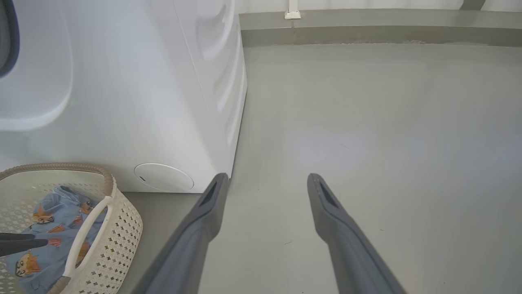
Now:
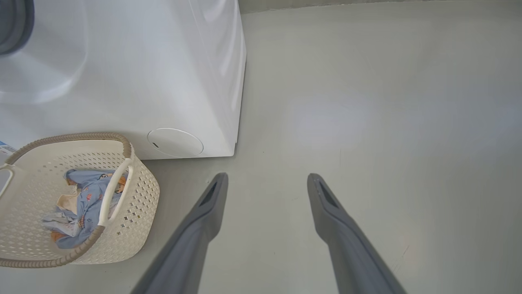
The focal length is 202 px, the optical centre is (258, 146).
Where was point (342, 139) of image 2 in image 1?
[342, 180]
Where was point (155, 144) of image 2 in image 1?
[142, 178]
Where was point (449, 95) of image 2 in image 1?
[450, 137]
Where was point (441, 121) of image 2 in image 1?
[443, 165]
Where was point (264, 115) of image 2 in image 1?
[261, 150]
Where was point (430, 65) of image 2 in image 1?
[429, 106]
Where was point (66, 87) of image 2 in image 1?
[49, 116]
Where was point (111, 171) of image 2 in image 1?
[92, 203]
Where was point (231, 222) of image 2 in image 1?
[217, 272]
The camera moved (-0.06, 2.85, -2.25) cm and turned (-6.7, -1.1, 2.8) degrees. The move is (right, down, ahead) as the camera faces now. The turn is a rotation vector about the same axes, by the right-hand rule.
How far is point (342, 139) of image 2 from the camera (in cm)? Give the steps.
Match in image 1: (342, 180)
Lens distortion: small
Corrected for the turn = (342, 180) rotated by (6.7, 1.1, -2.8) degrees = (347, 152)
Shift in y = 152 - 139 = 13 px
Pixels from centre = 152 - 146 = 6 px
Depth = (focal length * move down - pixels from centre * move ahead) / shift = (202 * 2.85 - 6 * (-2.25)) / 13 = (575.7 - (-13.5)) / 13 = 589.2 / 13 = 45.3 cm
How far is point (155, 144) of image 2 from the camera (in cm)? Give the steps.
Match in image 1: (142, 178)
Lens distortion: small
Corrected for the turn = (142, 178) rotated by (6.7, 1.1, -2.8) degrees = (150, 159)
Shift in y = 159 - 144 = 15 px
Pixels from centre = 159 - 146 = 13 px
Depth = (focal length * move down - pixels from centre * move ahead) / shift = (202 * 2.85 - 13 * (-2.25)) / 15 = (575.7 - (-29.25)) / 15 = 604.95 / 15 = 40.3 cm
